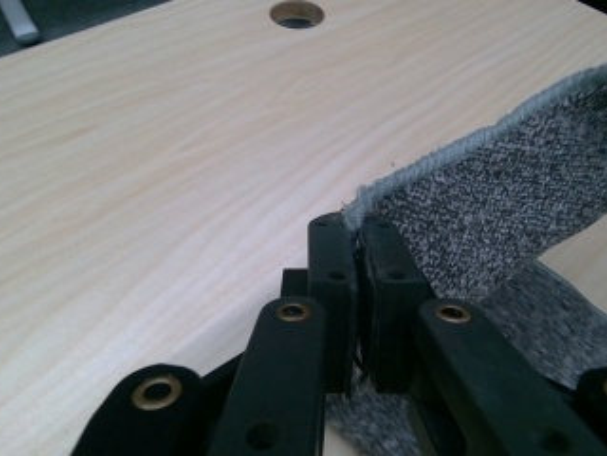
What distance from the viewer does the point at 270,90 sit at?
31.3cm

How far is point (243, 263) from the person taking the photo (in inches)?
9.00

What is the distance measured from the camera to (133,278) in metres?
0.222

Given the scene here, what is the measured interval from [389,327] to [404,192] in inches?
1.78

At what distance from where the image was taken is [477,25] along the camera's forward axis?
0.377m

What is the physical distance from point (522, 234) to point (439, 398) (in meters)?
0.080

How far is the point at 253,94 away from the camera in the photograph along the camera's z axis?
12.21 inches

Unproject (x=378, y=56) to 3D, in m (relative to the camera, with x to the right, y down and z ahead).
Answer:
(0.063, -0.144, 0.343)

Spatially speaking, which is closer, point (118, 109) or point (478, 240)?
point (478, 240)

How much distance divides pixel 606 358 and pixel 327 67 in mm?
269

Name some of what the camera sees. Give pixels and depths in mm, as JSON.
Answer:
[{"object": "table", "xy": [118, 190], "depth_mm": 254}, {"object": "towel", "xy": [518, 194], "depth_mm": 121}]

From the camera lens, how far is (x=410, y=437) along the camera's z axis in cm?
17.8

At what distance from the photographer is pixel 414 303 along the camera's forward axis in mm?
79

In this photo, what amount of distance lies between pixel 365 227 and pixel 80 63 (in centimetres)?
31.5

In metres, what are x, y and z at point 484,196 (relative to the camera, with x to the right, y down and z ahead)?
(0.053, -0.009, 0.119)

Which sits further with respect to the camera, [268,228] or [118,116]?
[118,116]

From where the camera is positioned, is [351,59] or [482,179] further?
[351,59]

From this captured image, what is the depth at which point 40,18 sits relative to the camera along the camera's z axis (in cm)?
149.3
